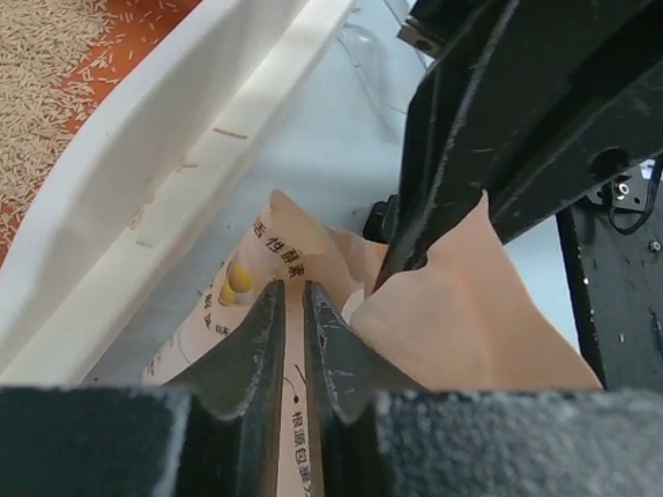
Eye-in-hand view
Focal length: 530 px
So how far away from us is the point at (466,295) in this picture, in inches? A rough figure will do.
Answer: approximately 6 in
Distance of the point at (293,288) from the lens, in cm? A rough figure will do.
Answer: approximately 15 cm
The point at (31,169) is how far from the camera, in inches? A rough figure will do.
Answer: approximately 12 in
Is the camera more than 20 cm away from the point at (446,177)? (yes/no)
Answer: no
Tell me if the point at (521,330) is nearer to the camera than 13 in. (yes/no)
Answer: yes
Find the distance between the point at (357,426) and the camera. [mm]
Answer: approximately 44 mm
